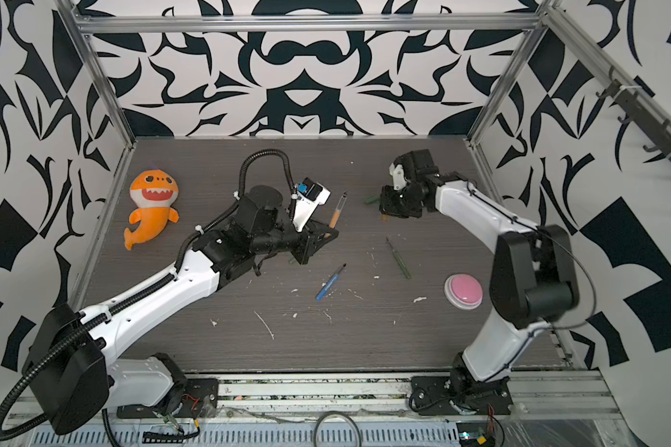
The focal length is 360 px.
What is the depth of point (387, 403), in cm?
74.4
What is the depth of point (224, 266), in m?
0.54
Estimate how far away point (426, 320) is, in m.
0.86
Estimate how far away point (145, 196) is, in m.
0.98
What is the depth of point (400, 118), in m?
1.23
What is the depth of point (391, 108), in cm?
121.1
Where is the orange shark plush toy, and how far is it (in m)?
(154, 193), 0.989 m
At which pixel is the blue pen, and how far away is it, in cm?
(326, 289), 90.0 cm
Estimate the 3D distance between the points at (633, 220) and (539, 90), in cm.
41.4
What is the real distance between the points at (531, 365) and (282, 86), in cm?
95.3
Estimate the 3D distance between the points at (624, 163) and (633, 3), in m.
0.32
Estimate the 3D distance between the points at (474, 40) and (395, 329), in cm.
80.5
